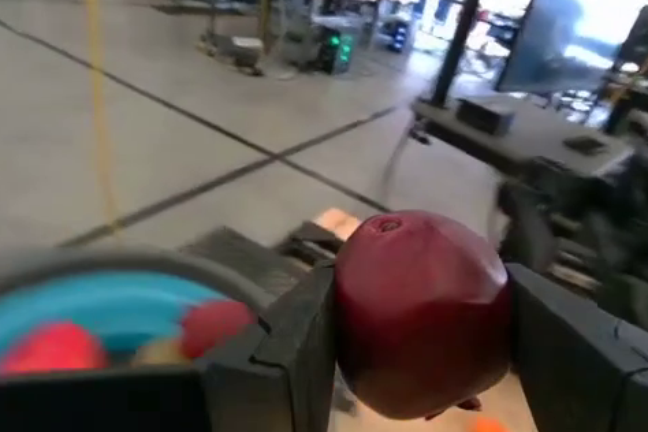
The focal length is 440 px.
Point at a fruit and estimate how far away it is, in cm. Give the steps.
Location: (423, 291)
Opposite edges: (421, 212), (426, 415)
Apparent span = sqrt((426 - 421)^2 + (415 - 212)^2) = 203 px
Physical span: about 4.4 cm
Depth = focal length * physical span / apparent span = 440 * 4.4 / 203 = 9.5 cm
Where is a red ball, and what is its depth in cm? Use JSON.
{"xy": [212, 321], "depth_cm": 26.4}
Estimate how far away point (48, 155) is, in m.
2.23
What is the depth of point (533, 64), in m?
0.95
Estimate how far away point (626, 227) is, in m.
0.43
